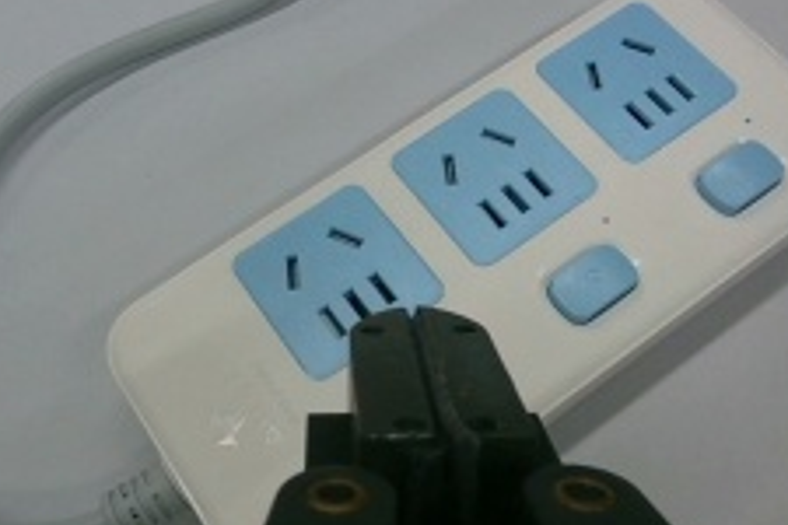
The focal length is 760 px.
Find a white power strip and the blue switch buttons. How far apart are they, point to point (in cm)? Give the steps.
White power strip: pixel (520, 229), depth ≈ 16.3 cm
Blue switch buttons: pixel (593, 281), depth ≈ 15.6 cm
Difference across the image ≈ 1.8 cm
Depth difference = 16.3 - 15.6 = 0.7 cm
Distance = sqrt(difference across the image^2 + depth difference^2) = sqrt(1.8^2 + 0.7^2) = 1.9 cm
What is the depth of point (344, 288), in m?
0.16
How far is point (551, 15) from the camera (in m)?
0.22
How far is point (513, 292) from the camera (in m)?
0.16
